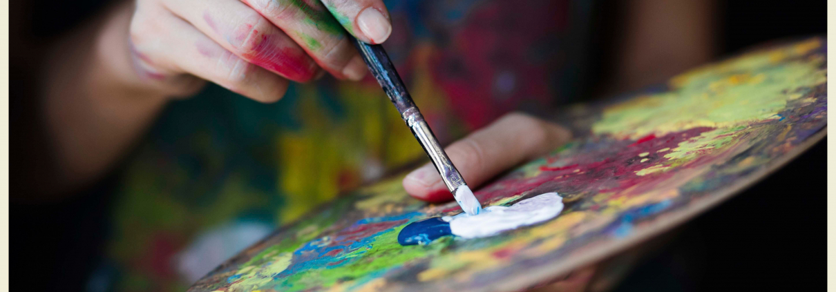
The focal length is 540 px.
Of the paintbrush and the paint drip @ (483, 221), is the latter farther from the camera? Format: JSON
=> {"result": false}
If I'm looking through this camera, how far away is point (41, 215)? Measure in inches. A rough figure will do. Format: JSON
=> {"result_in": 13}
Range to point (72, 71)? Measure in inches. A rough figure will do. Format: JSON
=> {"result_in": 13}
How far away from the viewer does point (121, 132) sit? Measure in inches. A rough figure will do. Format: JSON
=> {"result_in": 13}
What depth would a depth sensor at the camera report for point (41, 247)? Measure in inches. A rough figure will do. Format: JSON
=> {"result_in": 14}
